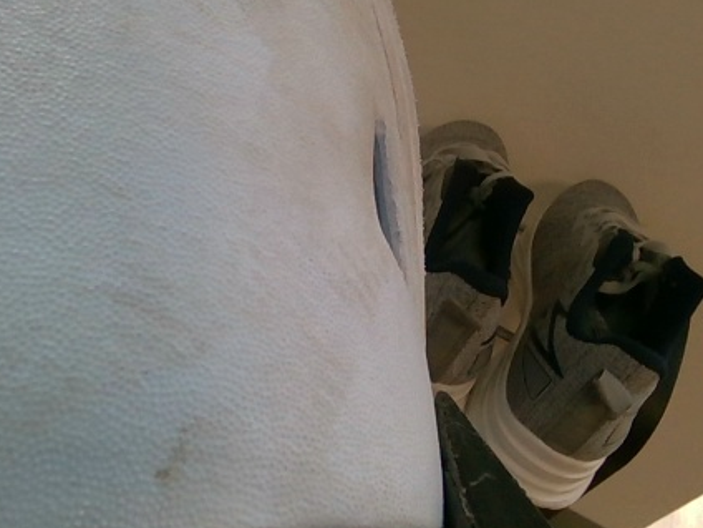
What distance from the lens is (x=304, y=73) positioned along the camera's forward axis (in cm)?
7.5

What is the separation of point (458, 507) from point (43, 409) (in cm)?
4.2

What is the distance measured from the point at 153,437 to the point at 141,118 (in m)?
0.029

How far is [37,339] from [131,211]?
13 millimetres

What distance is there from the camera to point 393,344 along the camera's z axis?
0.250 feet

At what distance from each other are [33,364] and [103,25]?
0.032 m

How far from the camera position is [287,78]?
2.86 inches

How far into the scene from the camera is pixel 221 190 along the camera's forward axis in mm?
63

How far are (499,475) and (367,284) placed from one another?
0.027 m

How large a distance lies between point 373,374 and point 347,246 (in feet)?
0.047

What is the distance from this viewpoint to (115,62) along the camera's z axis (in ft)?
0.201

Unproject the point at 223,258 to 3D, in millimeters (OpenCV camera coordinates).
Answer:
(-12, -1, 61)

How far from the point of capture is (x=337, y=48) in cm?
8.4

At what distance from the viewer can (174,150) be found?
6.2 centimetres

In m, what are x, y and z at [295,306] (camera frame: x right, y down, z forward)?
(-0.005, 0.004, 0.065)

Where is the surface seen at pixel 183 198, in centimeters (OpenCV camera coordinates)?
(-1.5, -0.6, 6.1)

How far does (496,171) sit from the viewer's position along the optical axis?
386 millimetres

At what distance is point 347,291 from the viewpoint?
0.071m
